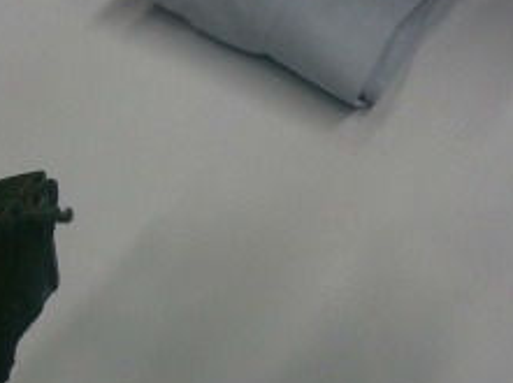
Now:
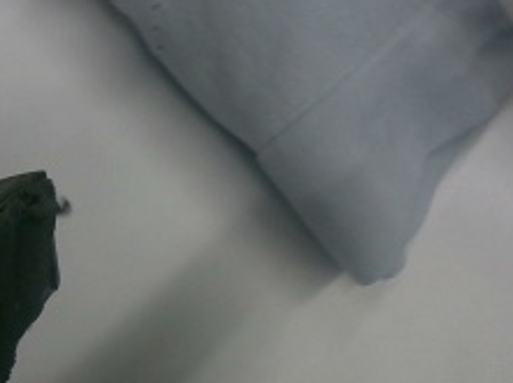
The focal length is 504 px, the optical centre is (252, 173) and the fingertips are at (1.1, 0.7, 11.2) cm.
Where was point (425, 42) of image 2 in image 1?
out of view
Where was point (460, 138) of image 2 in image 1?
[421, 8]
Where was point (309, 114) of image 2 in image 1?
[286, 10]
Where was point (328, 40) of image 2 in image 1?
out of view
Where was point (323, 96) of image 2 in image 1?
out of view
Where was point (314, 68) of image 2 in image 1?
out of view
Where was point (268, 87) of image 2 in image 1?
[257, 6]
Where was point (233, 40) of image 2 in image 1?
out of view
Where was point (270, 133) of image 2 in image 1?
[266, 31]
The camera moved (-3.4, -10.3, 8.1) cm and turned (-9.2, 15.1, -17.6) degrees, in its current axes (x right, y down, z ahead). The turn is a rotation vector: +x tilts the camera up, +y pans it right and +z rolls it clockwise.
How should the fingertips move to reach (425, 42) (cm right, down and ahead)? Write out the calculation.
Match in image 1: out of view, so can't triangulate
Depth ≈ 18.6 cm
Right of the camera = (x - centre x) · depth / focal length = (425 - 252) · 18.6 / 504 = 6.4 cm
Down from the camera = (y - centre y) · depth / focal length = (42 - 173) · 18.6 / 504 = -4.8 cm
From the fingertips = (right, down, depth) - fingertips = (6.4, -4.8, 18.6) - (1.1, 0.7, 11.2) = (5.3, -5.5, 7.4) cm
Between the fingers? no
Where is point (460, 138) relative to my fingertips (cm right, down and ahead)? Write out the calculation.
Match in image 1: (421, 8)
Lens distortion: small
Corrected for the turn = (421, 8) rotated by (9.2, -15.1, 17.6) degrees = (343, -32)
Disparity in y = -32 - 138 = -170 px
Pixels from centre = -32 - 173 = -205 px
Depth = (focal length · move down - pixels from centre · move ahead) / disparity = (504 · (-10.3) - (-205) · 8.1) / (-170) = (-5191.2 - (-1660.5)) / (-170) = -3530.7 / (-170) = 20.8 cm
Right of the camera = (x - centre x) · depth / focal length = (460 - 252) · 20.8 / 504 = 8.6 cm
Down from the camera = (y - centre y) · depth / focal length = (138 - 173) · 20.8 / 504 = -1.4 cm
From the fingertips = (right, down, depth) - fingertips = (8.6, -1.4, 20.8) - (1.1, 0.7, 11.2) = (7.5, -2.1, 9.6) cm
Between the fingers? no
